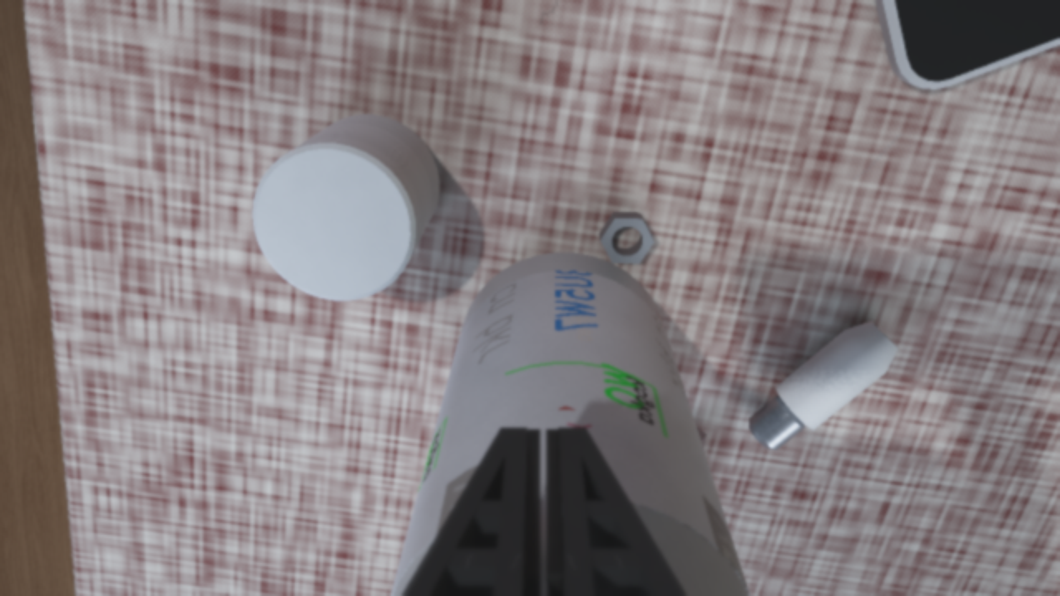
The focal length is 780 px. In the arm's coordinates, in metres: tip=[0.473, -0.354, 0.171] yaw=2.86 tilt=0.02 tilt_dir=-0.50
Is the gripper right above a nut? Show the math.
Nut: at (631, 252)
Spot straight below the gripper: (548, 204)
Gap right in the picture ≈ 0.022 m
Gap up in the picture ≈ -0.012 m
Picture right, in the arm's axes = (cos(yaw), sin(yaw)) = (cos(2.86), sin(2.86)) = (-0.961, 0.278)
Picture up, in the arm's axes = (-sin(yaw), cos(yaw)) = (-0.278, -0.961)
Move = gap right × picture right + gap up × picture up = 0.022 × (-0.961, 0.278) + (-0.012) × (-0.278, -0.961) = (-0.018, 0.018) m
New position = tip + move = (0.473, -0.354) + (-0.018, 0.018) = (0.455, -0.336) m
Length of the move = √((-0.018)² + 0.018²) = 0.025 m
Lined up (within 0.02 m)? 0.025 ≥ 0.02, so no
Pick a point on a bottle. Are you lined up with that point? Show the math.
Bottle: at (578, 373)
Spot straight below the gripper: (548, 204)
Gap right in the picture ≈ 0.006 m
Gap up in the picture ≈ -0.014 m
Picture right, in the arm's axes = (cos(yaw), sin(yaw)) = (cos(2.86), sin(2.86)) = (-0.961, 0.278)
Picture up, in the arm's axes = (-sin(yaw), cos(yaw)) = (-0.278, -0.961)
Move = gap right × picture right + gap up × picture up = 0.006 × (-0.961, 0.278) + (-0.014) × (-0.278, -0.961) = (-0.002, 0.015) m
New position = tip + move = (0.473, -0.354) + (-0.002, 0.015) = (0.471, -0.339) m
Length of the move = √((-0.002)² + 0.015²) = 0.015 m
Lined up (within 0.02 m)? 0.015 < 0.02, so yes
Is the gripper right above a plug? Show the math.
Plug: at (823, 384)
Spot straight below the gripper: (548, 204)
Gap right in the picture ≈ 0.076 m
Gap up in the picture ≈ -0.048 m
Picture right, in the arm's axes = (cos(yaw), sin(yaw)) = (cos(2.86), sin(2.86)) = (-0.961, 0.278)
Picture up, in the arm's axes = (-sin(yaw), cos(yaw)) = (-0.278, -0.961)
Move = gap right × picture right + gap up × picture up = 0.076 × (-0.961, 0.278) + (-0.048) × (-0.278, -0.961) = (-0.060, 0.067) m
New position = tip + move = (0.473, -0.354) + (-0.060, 0.067) = (0.413, -0.287) m
Length of the move = √((-0.060)² + 0.067²) = 0.090 m
Lined up (within 0.02 m)? 0.090 ≥ 0.02, so no
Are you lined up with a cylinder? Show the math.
Cylinder: at (346, 207)
Spot straight below the gripper: (548, 204)
Gap right in the picture ≈ -0.046 m
Gap up in the picture ≈ 0.012 m
Picture right, in the arm's axes = (cos(yaw), sin(yaw)) = (cos(2.86), sin(2.86)) = (-0.961, 0.278)
Picture up, in the arm's axes = (-sin(yaw), cos(yaw)) = (-0.278, -0.961)
Move = gap right × picture right + gap up × picture up = -0.046 × (-0.961, 0.278) + 0.012 × (-0.278, -0.961) = (0.041, -0.024) m
New position = tip + move = (0.473, -0.354) + (0.041, -0.024) = (0.514, -0.378) m
Length of the move = √(0.041² + (-0.024)²) = 0.048 m
Lined up (within 0.02 m)? 0.048 ≥ 0.02, so no
